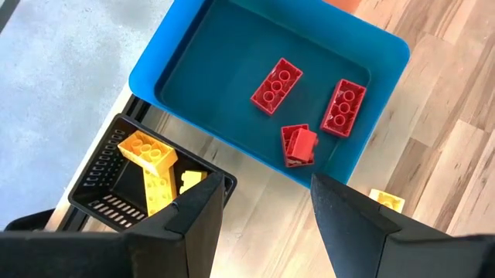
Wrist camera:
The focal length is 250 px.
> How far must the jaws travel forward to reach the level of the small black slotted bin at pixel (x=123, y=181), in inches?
7.4
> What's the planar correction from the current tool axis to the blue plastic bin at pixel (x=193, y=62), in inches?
3.4 left, 1.6 up
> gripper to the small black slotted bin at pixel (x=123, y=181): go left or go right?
left
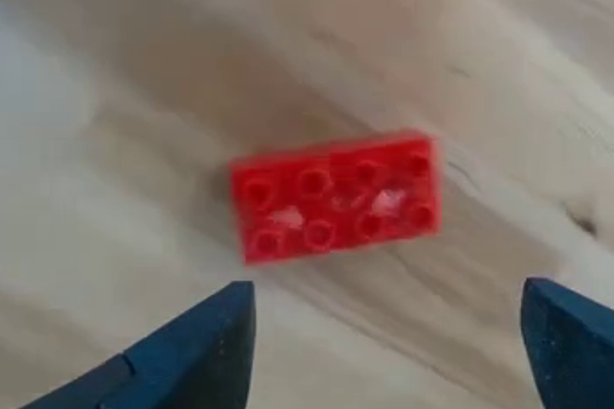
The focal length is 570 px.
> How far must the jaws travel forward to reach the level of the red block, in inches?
2.9
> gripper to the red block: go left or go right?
left
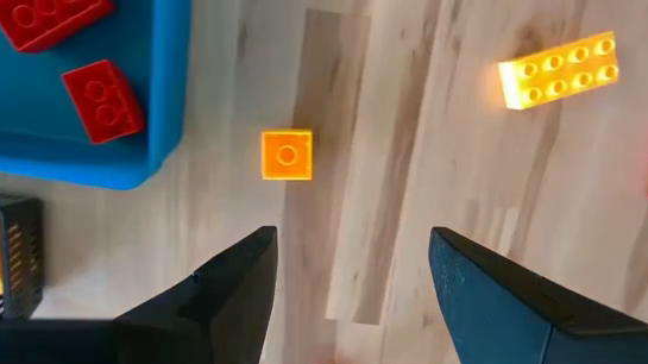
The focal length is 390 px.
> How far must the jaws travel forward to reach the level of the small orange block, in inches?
6.0
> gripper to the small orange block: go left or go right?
left
